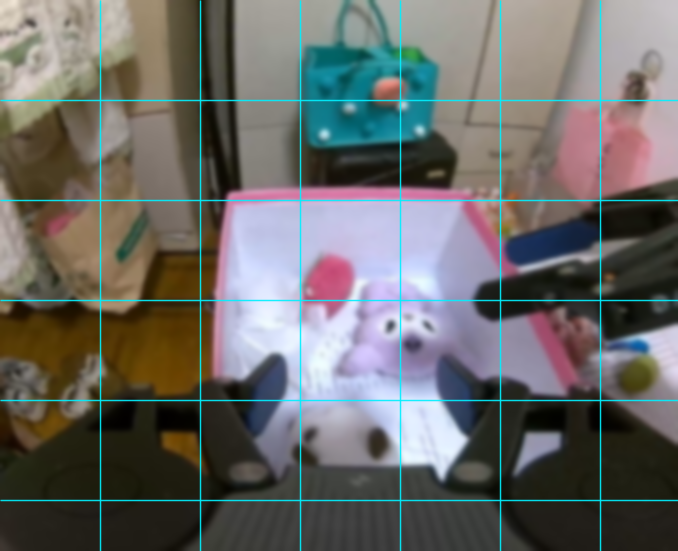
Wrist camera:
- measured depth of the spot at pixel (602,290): 10.5 centimetres
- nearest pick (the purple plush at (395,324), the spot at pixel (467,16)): The purple plush at (395,324)
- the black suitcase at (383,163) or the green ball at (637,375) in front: The green ball
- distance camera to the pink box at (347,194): 30.3 centimetres
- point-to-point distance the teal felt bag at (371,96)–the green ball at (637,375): 71.6 centimetres
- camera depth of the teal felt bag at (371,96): 75.7 centimetres
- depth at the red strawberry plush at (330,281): 31.6 centimetres
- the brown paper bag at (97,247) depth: 79.7 centimetres
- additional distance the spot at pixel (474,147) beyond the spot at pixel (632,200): 98.8 centimetres
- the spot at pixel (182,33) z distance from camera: 85.1 centimetres
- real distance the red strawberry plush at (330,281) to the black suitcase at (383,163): 60.8 centimetres
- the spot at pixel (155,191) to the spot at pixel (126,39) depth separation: 46.1 centimetres
